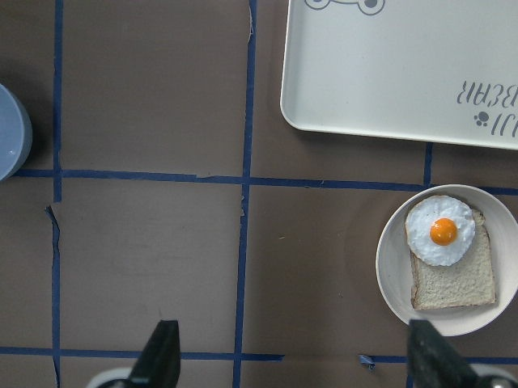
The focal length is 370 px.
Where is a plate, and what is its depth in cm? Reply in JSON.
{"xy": [452, 321], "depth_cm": 50.2}
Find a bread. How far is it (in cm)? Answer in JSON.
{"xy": [464, 283], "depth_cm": 49.5}
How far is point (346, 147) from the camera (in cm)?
49.3
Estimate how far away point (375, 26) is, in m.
0.482
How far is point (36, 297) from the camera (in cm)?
49.1
